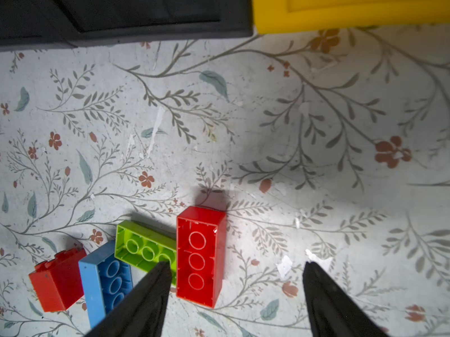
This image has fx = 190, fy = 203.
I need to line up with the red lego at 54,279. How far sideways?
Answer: Left by 6.6 inches
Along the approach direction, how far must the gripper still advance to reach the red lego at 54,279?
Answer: 1.8 inches
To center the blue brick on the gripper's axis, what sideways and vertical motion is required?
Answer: Left by 4.6 inches, down by 2.5 inches
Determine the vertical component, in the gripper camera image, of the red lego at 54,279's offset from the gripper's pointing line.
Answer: Down by 2.9 inches
